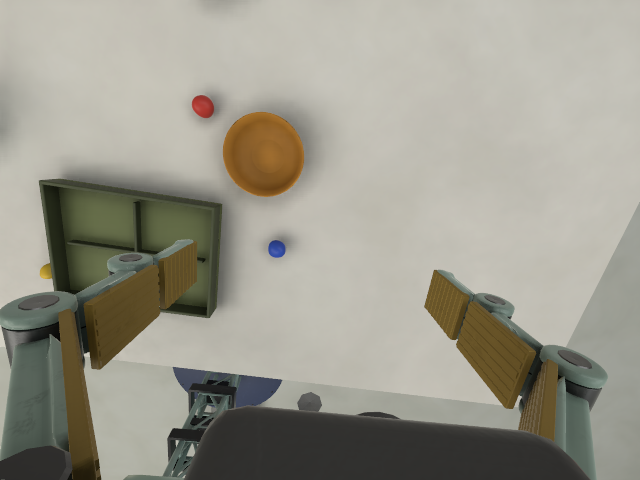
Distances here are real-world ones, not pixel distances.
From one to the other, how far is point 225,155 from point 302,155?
11.0cm

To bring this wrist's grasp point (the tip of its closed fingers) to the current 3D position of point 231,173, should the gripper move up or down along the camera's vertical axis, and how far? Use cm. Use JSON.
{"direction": "up", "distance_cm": 12.4}

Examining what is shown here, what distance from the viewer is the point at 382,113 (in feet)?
1.34

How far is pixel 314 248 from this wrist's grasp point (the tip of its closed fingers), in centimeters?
26.8

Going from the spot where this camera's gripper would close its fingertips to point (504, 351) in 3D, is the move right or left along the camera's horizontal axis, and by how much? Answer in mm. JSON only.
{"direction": "right", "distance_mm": 91}

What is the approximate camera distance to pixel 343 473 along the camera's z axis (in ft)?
0.06

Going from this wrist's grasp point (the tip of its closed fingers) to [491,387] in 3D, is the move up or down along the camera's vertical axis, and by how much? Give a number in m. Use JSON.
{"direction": "down", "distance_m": 0.047}

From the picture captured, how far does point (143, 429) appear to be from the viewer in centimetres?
161.6

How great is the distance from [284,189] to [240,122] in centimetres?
10.9

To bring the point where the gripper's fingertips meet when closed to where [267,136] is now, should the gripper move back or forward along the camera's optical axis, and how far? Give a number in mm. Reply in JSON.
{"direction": "forward", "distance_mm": 205}

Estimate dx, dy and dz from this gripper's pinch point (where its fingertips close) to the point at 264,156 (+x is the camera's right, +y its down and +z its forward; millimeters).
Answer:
(-83, -157, 215)

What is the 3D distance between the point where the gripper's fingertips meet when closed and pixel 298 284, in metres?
0.29

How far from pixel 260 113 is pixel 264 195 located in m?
0.11

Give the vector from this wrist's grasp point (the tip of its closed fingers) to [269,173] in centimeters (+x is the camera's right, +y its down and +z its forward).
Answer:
(-7.7, -13.3, 22.2)

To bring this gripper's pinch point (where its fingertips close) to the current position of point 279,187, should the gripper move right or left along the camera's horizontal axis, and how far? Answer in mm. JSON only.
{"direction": "left", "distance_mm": 59}

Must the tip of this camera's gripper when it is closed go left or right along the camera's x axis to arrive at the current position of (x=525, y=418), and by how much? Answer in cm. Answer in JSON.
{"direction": "right", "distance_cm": 8.3}

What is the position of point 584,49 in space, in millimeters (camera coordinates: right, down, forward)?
(385, -277, 389)

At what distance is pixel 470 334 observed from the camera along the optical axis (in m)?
0.15

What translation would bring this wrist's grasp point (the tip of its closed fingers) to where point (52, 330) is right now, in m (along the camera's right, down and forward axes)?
(-0.095, 0.007, -0.105)

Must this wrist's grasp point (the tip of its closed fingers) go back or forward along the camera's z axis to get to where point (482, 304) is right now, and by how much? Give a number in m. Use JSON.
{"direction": "back", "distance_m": 0.048}
